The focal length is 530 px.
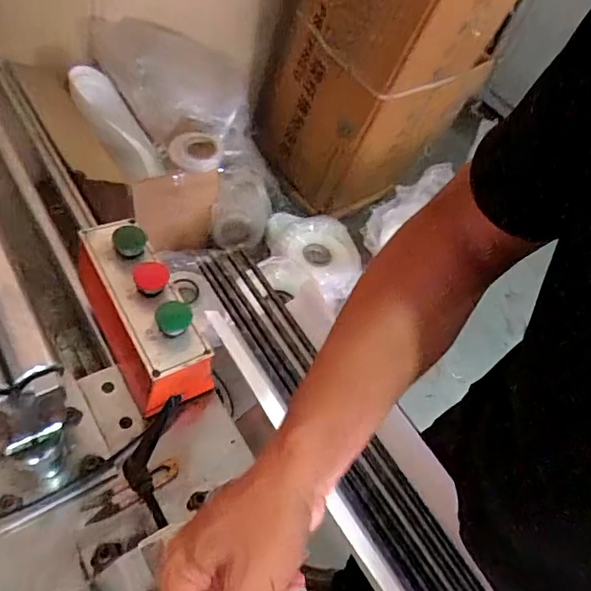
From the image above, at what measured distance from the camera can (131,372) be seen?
644 mm

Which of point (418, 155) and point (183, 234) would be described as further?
point (418, 155)

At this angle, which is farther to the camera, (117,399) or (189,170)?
(189,170)

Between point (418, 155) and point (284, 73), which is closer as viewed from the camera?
point (284, 73)

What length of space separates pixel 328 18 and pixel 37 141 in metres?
1.150

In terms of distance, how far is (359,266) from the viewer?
1693 mm

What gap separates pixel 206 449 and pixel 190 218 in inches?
46.42

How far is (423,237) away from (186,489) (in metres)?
0.370

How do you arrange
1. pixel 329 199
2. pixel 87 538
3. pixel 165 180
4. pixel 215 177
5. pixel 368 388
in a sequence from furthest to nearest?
pixel 329 199 > pixel 215 177 > pixel 165 180 > pixel 87 538 > pixel 368 388

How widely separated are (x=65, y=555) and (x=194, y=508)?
0.429ft

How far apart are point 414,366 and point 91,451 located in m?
0.371

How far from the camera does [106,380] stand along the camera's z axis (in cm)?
62.7

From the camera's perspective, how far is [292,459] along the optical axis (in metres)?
0.312

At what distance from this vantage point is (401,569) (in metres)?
0.564

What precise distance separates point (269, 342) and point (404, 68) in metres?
1.030

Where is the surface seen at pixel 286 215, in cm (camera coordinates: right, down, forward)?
(-3.7, -31.2, 203.6)

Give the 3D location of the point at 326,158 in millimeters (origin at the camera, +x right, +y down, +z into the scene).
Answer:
(113, -504, 1927)

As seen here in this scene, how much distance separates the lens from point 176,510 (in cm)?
54.5

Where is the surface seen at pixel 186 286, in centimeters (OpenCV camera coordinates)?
(-35.2, -2.8, 169.4)

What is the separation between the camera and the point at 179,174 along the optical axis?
1543 millimetres

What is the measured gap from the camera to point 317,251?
170.1 cm

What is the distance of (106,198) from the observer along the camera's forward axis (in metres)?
1.410

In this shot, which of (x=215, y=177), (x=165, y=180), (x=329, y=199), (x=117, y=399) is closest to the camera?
(x=117, y=399)
